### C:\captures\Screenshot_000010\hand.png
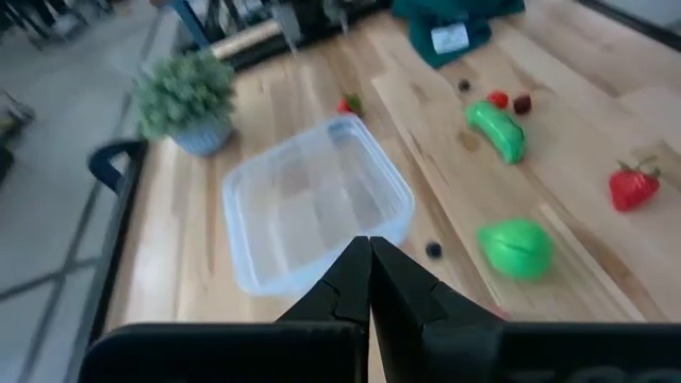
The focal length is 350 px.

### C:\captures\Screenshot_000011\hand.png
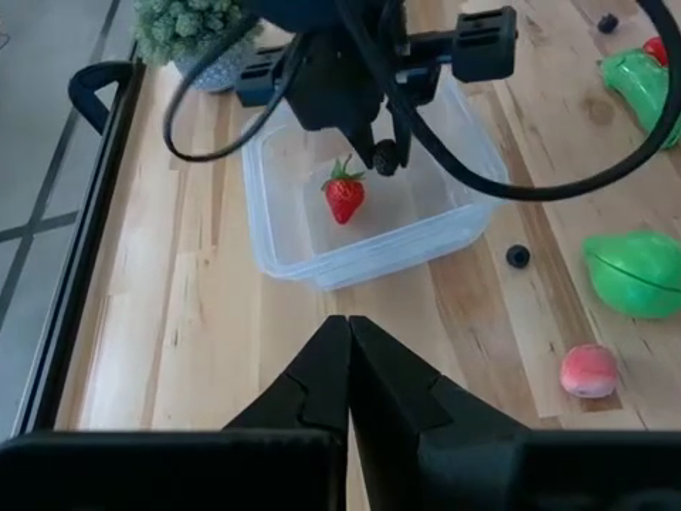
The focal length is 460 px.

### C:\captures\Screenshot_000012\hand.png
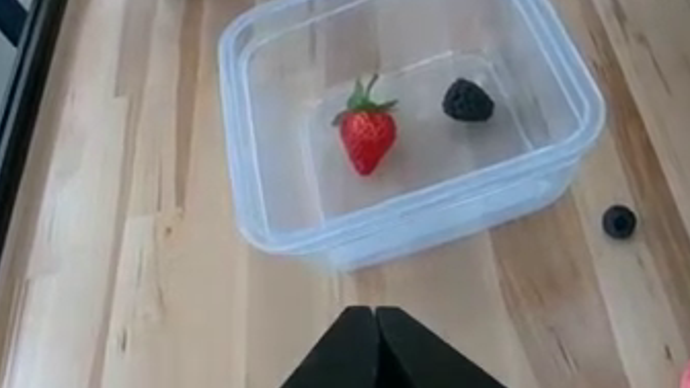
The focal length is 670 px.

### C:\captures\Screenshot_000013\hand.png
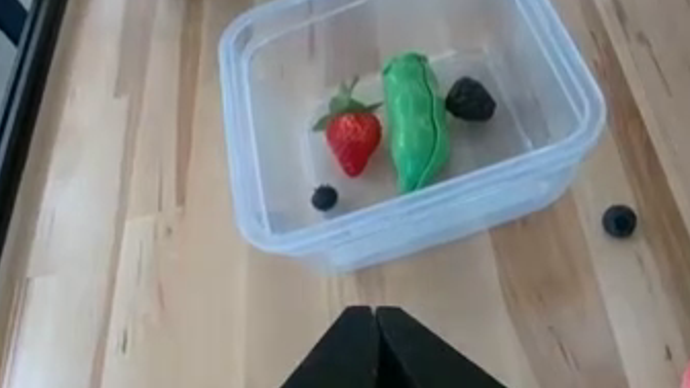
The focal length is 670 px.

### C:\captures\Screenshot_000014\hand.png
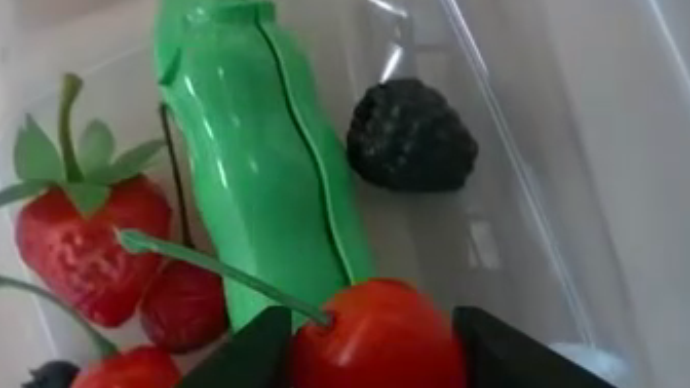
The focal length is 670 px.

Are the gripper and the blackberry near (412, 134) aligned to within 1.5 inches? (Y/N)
Y.
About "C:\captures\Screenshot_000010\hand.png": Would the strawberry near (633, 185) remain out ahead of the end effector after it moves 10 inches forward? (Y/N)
N.
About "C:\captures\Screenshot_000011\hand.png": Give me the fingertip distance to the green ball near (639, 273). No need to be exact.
8 inches.
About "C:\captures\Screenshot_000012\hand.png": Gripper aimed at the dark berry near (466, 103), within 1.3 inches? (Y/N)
N.
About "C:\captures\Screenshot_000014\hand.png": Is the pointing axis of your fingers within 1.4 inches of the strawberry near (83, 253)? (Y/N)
N.
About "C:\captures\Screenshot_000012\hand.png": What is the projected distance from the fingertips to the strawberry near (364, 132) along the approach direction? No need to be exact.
10 inches.
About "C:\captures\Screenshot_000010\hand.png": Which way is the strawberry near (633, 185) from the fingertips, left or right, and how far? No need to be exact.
9 inches right.
